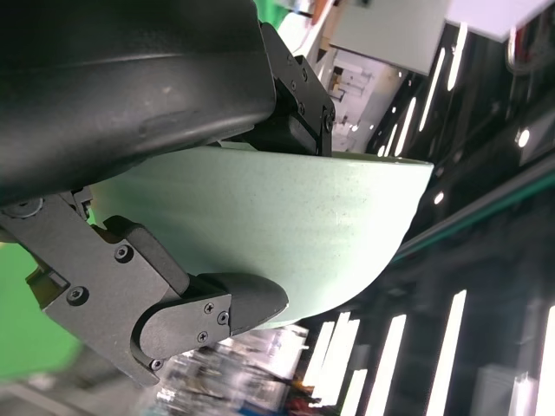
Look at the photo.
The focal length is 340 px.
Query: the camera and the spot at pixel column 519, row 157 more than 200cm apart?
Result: yes
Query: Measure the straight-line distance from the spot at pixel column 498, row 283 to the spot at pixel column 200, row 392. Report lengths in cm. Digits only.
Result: 340.3
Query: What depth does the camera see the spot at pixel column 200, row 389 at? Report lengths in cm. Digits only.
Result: 207.3
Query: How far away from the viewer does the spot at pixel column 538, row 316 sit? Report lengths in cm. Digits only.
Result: 320.5
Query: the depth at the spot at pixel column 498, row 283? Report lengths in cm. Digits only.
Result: 379.0
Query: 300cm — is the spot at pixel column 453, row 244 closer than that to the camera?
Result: no
